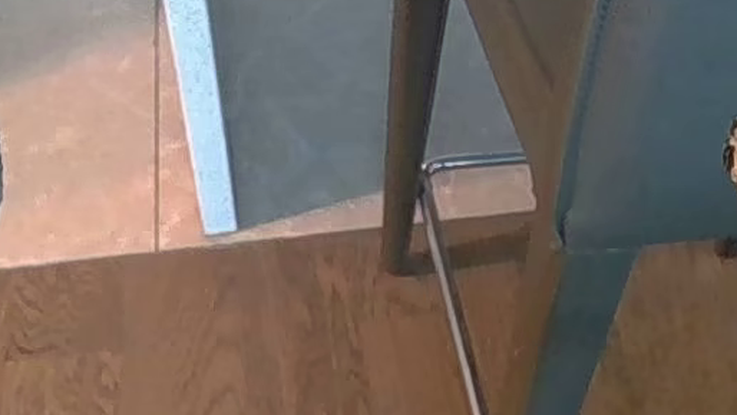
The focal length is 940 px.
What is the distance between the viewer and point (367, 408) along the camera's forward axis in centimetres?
96.7

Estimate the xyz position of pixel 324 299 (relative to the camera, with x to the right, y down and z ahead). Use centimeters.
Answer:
(-5.2, 10.3, 105.8)

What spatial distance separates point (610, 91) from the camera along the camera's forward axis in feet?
1.162

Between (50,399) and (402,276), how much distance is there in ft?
1.346

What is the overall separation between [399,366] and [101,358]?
12.66 inches

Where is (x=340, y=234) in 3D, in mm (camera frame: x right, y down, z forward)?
(-37, 32, 1122)

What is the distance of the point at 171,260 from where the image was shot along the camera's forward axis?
1086 mm

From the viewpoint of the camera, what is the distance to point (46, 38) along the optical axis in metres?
1.375

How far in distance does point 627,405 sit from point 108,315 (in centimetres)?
56.2

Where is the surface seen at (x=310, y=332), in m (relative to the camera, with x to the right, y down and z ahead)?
(-0.066, 0.137, 1.027)

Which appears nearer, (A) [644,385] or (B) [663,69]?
(B) [663,69]

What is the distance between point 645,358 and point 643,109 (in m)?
0.711

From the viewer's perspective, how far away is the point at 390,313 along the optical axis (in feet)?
3.430

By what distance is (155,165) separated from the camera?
1.195 metres

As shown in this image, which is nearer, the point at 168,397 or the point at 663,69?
the point at 663,69

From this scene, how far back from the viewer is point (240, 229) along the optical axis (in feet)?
3.686

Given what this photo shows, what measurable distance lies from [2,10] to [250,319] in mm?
737

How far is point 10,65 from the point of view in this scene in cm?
132.7

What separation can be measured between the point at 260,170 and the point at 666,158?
0.856 metres

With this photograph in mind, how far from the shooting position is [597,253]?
425 millimetres
